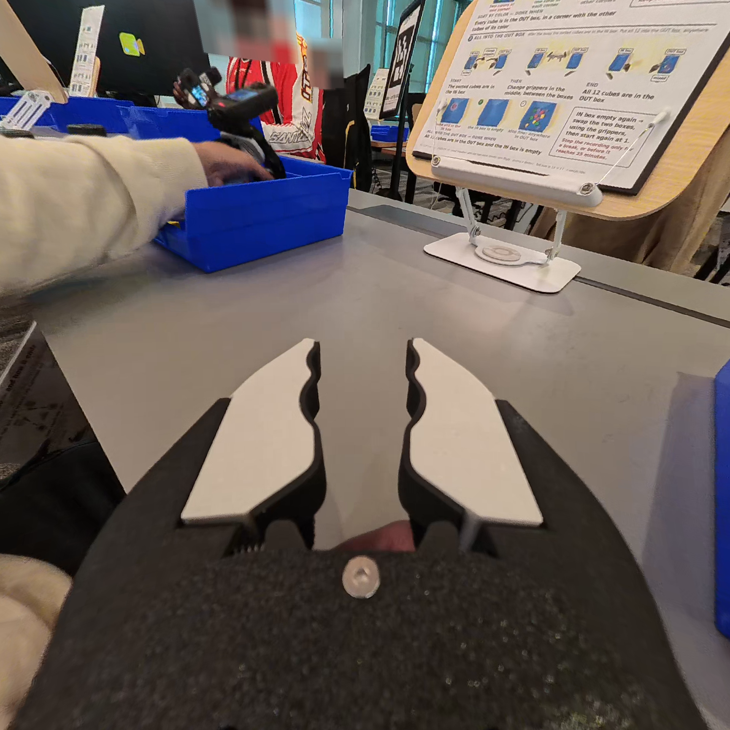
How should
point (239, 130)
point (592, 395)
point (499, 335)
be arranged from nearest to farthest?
1. point (592, 395)
2. point (499, 335)
3. point (239, 130)

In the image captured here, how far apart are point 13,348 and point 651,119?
216.5 cm

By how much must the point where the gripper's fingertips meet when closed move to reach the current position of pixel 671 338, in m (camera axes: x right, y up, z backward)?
(0.356, 0.021, -0.212)

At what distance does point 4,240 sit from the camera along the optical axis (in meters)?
0.27

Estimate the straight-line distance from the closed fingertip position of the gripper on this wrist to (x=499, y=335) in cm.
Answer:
24.7

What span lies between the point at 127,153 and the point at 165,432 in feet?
1.01

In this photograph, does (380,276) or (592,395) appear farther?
(380,276)

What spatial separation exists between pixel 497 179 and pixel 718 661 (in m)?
0.43

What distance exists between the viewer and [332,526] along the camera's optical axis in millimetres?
174

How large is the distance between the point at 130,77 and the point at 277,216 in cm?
392.3

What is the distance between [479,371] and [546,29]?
42.2 cm

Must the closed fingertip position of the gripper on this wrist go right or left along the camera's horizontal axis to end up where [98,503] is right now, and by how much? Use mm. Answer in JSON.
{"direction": "left", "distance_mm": 259}

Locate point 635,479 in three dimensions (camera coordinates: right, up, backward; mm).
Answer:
(185, -78, -209)

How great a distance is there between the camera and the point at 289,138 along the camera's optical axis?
1161 millimetres

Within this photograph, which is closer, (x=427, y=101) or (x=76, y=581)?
(x=76, y=581)

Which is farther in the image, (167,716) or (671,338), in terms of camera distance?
(671,338)

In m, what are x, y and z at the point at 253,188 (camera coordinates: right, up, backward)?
(-0.142, 0.224, -0.389)

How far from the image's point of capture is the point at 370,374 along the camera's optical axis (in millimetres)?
275

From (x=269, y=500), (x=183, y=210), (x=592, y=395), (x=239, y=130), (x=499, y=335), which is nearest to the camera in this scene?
(x=269, y=500)

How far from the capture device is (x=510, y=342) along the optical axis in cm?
33.0

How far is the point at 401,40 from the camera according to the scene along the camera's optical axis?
110.0 centimetres

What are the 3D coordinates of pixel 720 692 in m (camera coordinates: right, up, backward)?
(0.152, -0.140, -0.131)

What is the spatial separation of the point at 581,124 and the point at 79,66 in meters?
2.49

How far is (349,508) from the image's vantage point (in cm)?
18.2

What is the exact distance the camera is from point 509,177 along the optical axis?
36.5 cm

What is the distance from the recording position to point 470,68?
1.350ft

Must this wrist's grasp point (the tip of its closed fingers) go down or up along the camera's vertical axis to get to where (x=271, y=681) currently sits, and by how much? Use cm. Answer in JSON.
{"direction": "down", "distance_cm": 5.0}
